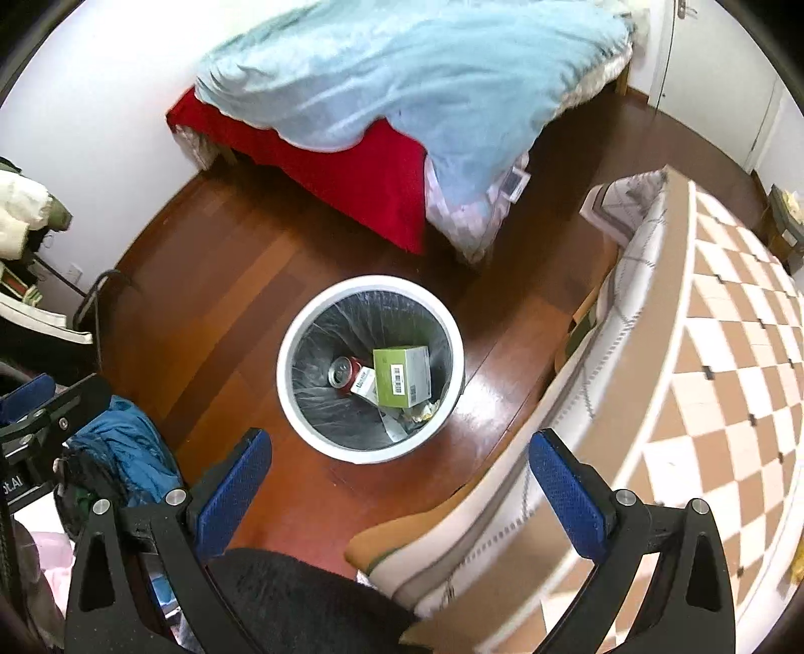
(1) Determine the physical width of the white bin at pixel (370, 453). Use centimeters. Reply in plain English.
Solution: Somewhere near 25.3cm.
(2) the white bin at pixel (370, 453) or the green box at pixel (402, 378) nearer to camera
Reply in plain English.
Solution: Going with the white bin.
